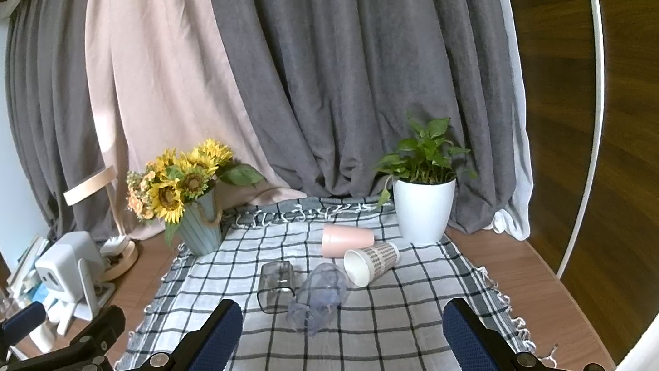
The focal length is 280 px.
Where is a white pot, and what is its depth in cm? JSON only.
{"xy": [422, 205], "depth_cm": 54.9}
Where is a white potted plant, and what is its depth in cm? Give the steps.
Location: (432, 178)
Opposite edges: (378, 163), (455, 189)
Apparent size = sqrt((455 - 378)^2 + (189 - 163)^2) = 81 px
Real size ≈ 16.9 cm
Distance = focal length * real size / apparent size = 280 * 16.9 / 81 = 58.4 cm
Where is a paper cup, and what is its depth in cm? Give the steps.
Location: (372, 262)
Opposite edges: (345, 271), (398, 258)
Apparent size = sqrt((398 - 345)^2 + (271 - 258)^2) = 55 px
Real size ≈ 10.5 cm
Distance = focal length * real size / apparent size = 280 * 10.5 / 55 = 53.5 cm
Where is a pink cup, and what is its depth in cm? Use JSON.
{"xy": [339, 238], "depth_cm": 56.4}
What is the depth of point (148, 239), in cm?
75.9
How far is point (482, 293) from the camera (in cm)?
45.3
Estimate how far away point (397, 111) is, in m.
0.636
